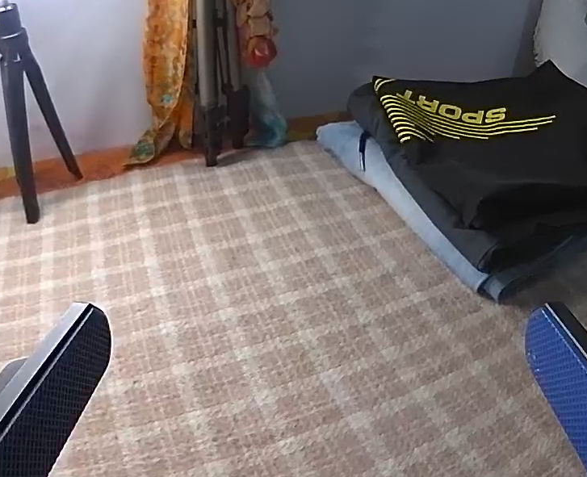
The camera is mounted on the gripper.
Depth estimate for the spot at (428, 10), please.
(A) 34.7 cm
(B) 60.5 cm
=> (B)
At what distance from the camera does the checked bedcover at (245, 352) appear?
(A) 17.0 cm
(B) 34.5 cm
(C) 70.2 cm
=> (B)
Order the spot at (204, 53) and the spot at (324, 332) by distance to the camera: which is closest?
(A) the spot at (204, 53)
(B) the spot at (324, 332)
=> (B)
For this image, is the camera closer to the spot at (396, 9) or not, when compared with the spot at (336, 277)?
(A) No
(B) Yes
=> (A)
